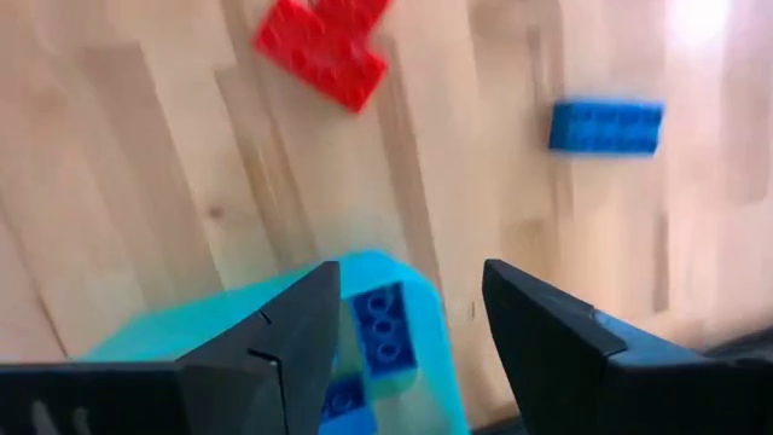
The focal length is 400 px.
(1) If a vertical line is drawn on the image halfway between the red block at (309, 46) and the blue block at (599, 127), is the red block at (309, 46) to its right or left?
Solution: Left.
(2) If this photo were printed on clear film and viewed from the front, would the blue block at (599, 127) be on the left or right of the red block at (309, 46)?
Solution: Right.
(3) Suppose the image is rotated 180 degrees. Which of the red block at (309, 46) or the blue block at (599, 127) would end up nearer the top edge?
Solution: The blue block.
